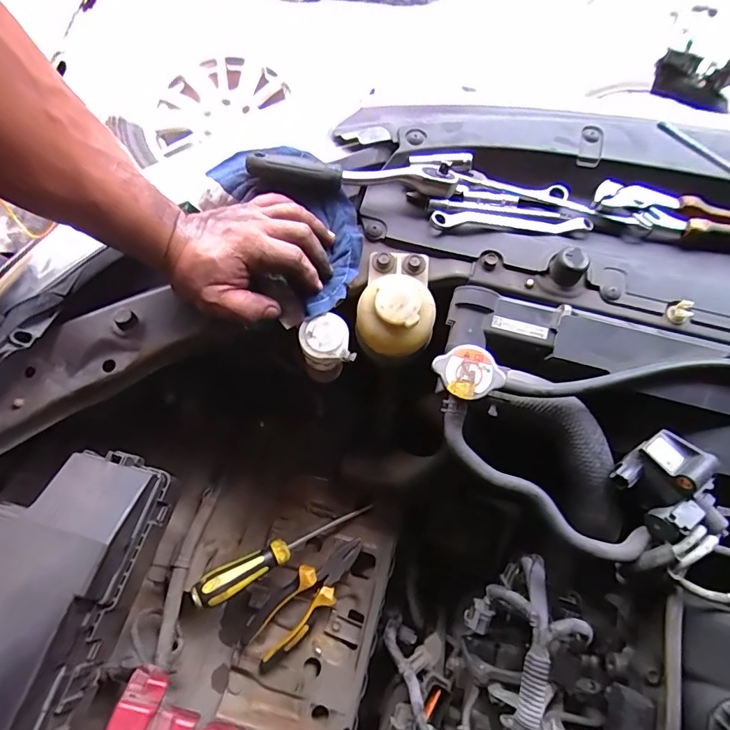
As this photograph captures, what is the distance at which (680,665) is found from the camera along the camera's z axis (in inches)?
13.94

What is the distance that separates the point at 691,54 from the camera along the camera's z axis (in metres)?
1.288

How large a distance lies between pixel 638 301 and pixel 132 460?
48.3cm

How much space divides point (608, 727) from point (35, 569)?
1.509ft

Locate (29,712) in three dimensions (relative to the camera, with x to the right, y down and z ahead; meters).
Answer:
(-0.231, 0.240, 0.316)

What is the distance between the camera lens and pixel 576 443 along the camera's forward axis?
1.298 feet

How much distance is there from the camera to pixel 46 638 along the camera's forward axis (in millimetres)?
320

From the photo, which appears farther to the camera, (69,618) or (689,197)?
(689,197)

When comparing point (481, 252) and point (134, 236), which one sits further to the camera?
point (481, 252)

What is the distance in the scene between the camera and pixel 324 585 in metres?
0.537

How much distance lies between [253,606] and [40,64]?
54.5 centimetres

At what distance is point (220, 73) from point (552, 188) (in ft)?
4.650

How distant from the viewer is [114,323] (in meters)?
0.403

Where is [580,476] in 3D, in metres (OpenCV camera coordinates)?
(0.189, 0.098, 0.403)

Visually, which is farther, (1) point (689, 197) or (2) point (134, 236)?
(1) point (689, 197)

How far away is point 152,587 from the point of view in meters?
0.491

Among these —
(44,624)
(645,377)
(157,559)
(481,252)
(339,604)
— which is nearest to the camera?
(44,624)

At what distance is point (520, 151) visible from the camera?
481 millimetres

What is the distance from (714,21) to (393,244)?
1.360 metres

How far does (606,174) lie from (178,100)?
1.437 meters

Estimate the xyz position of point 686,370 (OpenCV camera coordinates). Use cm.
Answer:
(26.7, 0.4, 38.2)

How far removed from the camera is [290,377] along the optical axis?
0.546 meters

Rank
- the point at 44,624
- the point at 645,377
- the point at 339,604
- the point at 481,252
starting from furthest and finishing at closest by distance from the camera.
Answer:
the point at 339,604 → the point at 481,252 → the point at 645,377 → the point at 44,624
